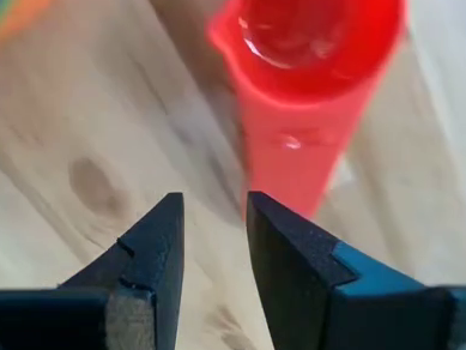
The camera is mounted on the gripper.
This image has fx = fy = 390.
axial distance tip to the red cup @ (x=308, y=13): 2.4 inches
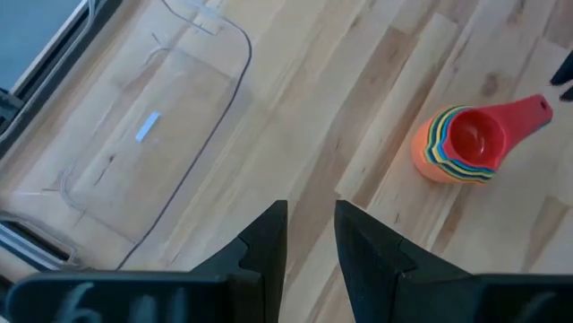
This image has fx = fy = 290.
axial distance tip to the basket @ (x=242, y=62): 11.7 inches
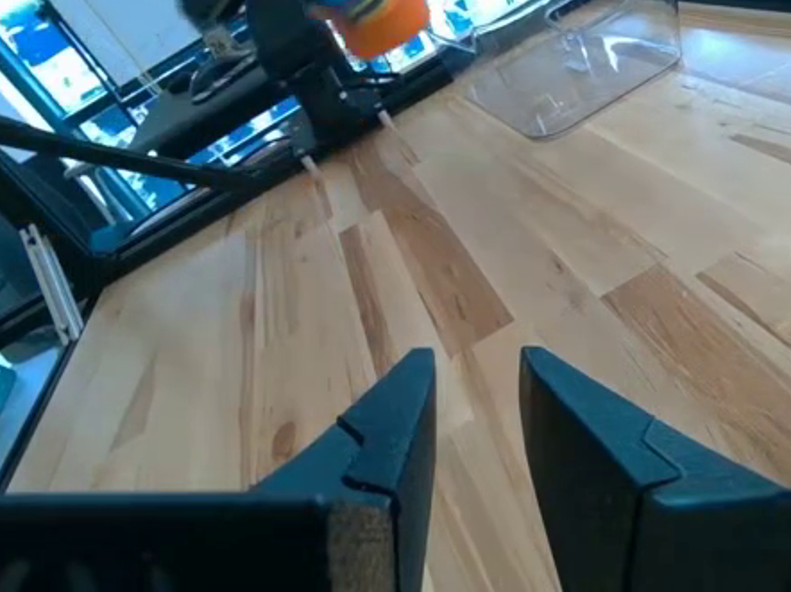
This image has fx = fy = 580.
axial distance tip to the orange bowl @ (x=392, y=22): 12.9 inches
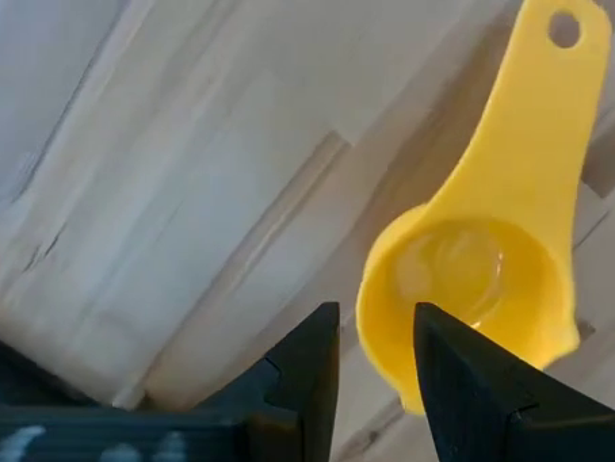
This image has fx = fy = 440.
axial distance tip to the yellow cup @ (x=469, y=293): 2.5 inches
